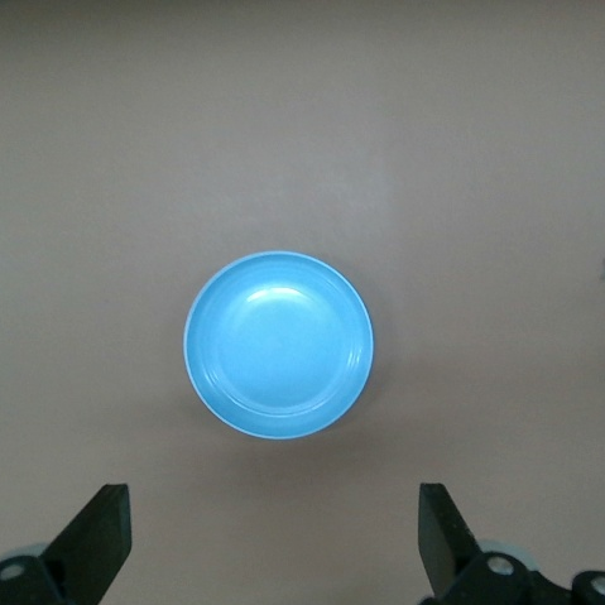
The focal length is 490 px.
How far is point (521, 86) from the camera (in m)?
0.526
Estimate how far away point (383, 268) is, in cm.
53.5
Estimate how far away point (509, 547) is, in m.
0.548
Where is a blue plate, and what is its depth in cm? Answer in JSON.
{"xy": [279, 334], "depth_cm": 53.0}
